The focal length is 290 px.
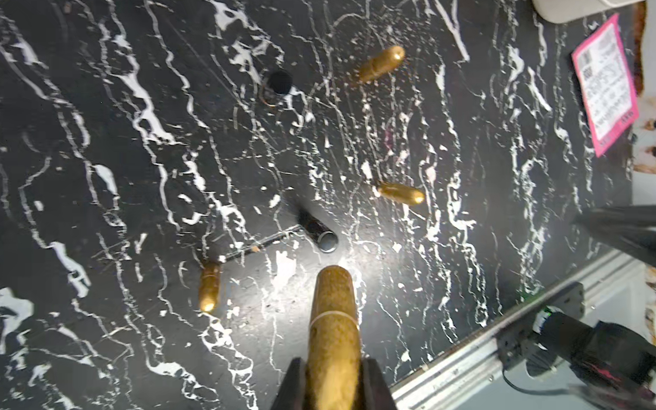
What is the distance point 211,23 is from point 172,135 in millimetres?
102

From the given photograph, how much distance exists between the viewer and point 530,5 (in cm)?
37.8

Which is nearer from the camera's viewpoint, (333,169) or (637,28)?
(333,169)

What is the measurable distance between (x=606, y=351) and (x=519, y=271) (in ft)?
0.437

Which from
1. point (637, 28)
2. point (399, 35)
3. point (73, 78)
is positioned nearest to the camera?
point (73, 78)

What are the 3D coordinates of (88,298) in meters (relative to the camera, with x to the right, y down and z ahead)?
(-0.220, 0.081, 0.274)

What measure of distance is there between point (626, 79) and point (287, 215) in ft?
1.905

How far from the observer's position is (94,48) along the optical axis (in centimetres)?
24.9

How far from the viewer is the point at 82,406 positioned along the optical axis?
0.285m

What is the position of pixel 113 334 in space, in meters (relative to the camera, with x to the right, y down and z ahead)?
(-0.206, 0.117, 0.284)

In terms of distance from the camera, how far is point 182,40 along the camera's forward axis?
26.7 cm

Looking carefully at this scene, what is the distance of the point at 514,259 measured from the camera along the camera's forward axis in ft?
1.446

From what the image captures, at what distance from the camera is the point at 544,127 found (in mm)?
419

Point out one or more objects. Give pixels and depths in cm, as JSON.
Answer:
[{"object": "gold lipstick", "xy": [333, 318], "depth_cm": 10.8}]

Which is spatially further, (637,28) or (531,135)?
(637,28)

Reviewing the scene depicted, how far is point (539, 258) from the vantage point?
45.9 centimetres

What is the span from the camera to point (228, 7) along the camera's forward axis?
27.4 cm

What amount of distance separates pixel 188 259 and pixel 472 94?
0.384 m
